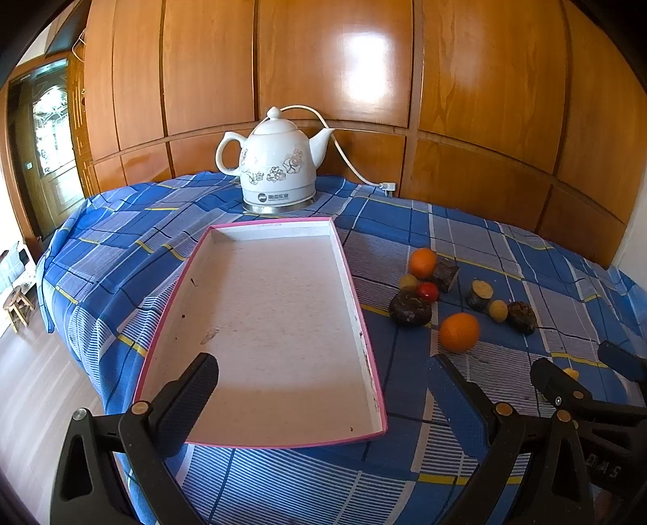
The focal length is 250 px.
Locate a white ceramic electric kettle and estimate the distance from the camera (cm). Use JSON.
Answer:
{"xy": [278, 170], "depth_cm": 38.6}

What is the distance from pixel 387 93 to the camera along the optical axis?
404 mm

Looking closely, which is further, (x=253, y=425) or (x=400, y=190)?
(x=400, y=190)

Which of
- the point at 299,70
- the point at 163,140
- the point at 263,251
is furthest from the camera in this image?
the point at 163,140

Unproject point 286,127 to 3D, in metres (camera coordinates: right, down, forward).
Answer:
(-0.062, -0.273, 0.378)

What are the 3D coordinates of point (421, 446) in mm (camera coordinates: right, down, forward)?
(75, 124, 146)

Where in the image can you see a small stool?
(16, 302)

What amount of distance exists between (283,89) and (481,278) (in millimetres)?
577

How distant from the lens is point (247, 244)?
1.138 ft

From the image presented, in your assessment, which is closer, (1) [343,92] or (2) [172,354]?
(2) [172,354]

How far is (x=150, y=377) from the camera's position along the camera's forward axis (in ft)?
0.53

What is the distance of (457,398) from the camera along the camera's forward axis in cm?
7.4

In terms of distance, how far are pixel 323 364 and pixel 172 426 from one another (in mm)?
150

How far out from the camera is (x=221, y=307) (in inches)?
9.88

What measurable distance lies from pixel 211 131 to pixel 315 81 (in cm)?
34.0

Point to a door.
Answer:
(53, 145)

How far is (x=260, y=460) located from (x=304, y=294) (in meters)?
0.17

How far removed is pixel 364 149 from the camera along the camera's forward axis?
504 mm

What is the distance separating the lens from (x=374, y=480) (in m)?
0.13

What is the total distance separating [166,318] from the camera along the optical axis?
8.13 inches
